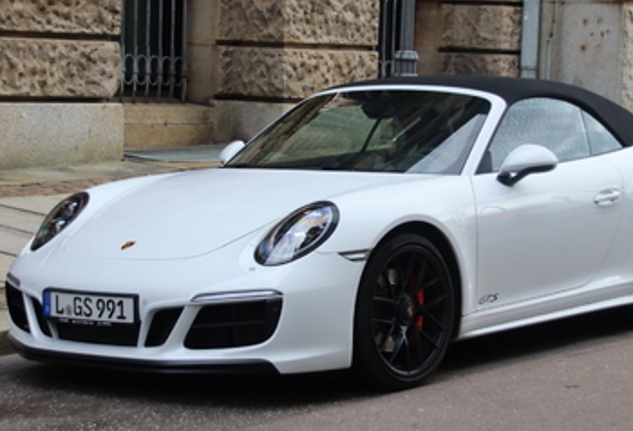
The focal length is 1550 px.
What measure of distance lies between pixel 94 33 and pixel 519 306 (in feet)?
22.4

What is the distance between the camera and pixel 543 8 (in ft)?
58.1

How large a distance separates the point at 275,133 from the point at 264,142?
0.30ft

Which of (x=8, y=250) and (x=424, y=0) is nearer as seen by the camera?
(x=8, y=250)

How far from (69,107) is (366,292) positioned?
7054 millimetres

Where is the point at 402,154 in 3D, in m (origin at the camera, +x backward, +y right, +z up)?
(-7.00, 0.39, 0.27)

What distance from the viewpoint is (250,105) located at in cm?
1499

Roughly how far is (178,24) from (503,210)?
8.87m

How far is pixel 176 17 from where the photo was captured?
49.8ft

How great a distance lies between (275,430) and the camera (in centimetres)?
573

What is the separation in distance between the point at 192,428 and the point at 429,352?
47.2 inches

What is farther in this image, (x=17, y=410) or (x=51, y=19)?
(x=51, y=19)

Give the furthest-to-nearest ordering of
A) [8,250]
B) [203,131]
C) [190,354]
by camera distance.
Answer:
1. [203,131]
2. [8,250]
3. [190,354]

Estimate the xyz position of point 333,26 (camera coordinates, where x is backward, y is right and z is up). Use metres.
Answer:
(-15.07, 0.17, 1.84)

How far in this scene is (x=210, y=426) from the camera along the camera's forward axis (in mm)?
5787

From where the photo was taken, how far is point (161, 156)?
45.6ft

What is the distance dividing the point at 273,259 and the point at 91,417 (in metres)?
0.92

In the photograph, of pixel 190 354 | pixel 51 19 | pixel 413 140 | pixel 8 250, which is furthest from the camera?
pixel 51 19

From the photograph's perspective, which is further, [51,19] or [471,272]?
[51,19]

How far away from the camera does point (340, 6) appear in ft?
49.5

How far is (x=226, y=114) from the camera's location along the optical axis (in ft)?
49.8

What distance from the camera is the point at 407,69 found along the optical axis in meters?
12.8

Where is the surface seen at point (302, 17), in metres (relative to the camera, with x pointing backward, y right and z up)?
(-14.78, -0.13, 1.89)
